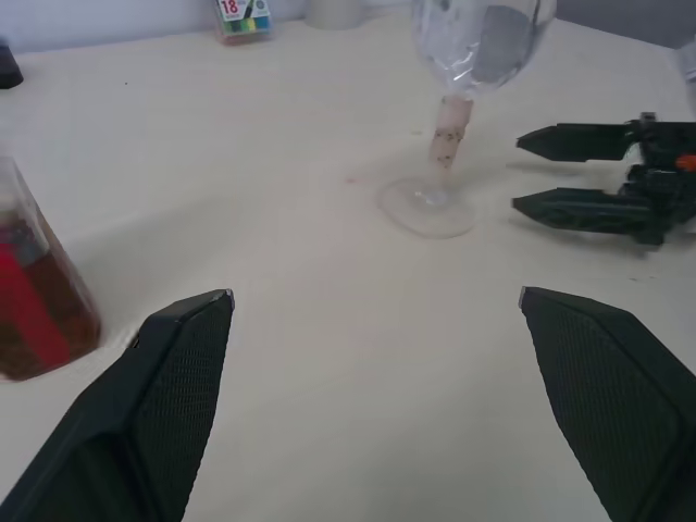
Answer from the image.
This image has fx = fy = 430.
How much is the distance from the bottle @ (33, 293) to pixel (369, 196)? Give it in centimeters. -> 20.1 centimetres
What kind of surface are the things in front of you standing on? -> They are on a plain white tabletop.
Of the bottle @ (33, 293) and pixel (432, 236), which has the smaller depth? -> the bottle @ (33, 293)
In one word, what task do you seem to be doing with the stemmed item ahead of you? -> Grasping
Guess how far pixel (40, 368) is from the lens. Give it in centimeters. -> 18.9 centimetres
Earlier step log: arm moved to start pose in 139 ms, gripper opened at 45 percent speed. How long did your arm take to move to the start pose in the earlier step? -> It took 139 ms to move to the start pose.
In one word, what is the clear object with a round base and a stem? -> Glass
